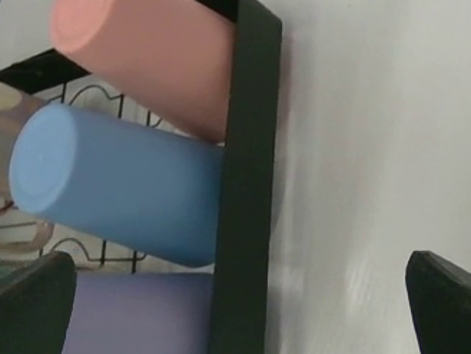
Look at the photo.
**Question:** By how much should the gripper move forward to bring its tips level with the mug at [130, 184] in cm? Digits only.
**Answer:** 11.1

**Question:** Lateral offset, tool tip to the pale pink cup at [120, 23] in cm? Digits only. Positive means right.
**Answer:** -6.6

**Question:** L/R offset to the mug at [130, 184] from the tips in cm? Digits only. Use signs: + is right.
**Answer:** -6.1

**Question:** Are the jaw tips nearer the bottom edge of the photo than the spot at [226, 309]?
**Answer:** no

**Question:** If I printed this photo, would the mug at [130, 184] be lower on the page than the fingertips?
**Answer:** no

